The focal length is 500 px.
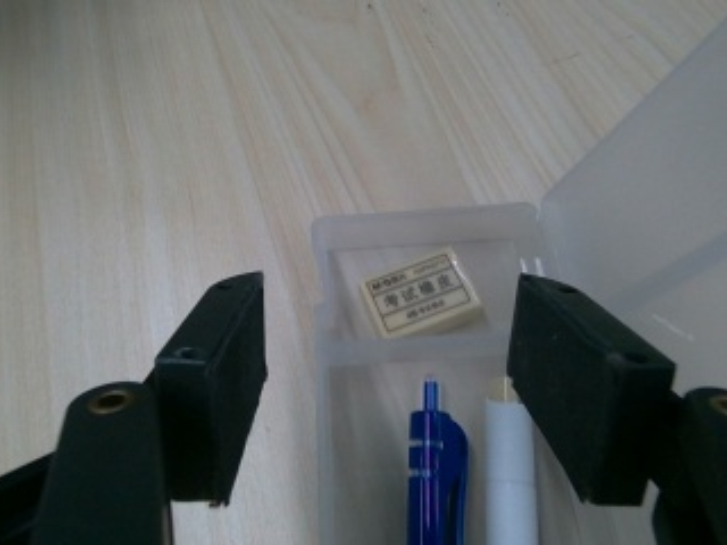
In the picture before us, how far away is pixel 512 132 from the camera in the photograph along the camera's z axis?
0.645 feet

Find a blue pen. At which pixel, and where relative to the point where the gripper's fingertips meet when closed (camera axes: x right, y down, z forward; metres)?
(435, 466), offset (0.016, 0.046, 0.021)

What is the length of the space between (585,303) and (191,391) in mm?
65

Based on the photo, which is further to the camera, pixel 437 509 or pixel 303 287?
pixel 303 287

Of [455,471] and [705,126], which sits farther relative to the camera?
[455,471]

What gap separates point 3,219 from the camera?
7.14 inches

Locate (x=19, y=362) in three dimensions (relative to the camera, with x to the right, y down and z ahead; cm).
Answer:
(-11.4, 3.0, 15.8)

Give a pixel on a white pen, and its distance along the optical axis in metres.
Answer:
(510, 466), 0.132 metres

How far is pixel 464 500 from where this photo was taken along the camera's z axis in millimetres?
133

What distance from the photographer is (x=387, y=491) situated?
0.462 feet

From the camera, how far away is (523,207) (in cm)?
17.7

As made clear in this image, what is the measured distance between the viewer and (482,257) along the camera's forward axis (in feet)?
0.567

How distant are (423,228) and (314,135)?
0.197 feet

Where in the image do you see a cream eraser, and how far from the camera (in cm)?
[425,294], 15.2 cm

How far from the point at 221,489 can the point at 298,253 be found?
10.9 cm

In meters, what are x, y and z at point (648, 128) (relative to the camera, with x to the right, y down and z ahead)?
(0.068, -0.034, 0.120)

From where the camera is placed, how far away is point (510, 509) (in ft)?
0.417

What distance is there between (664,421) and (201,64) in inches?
8.54

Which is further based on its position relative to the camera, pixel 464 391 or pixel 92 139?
pixel 92 139

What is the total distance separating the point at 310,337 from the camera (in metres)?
0.161
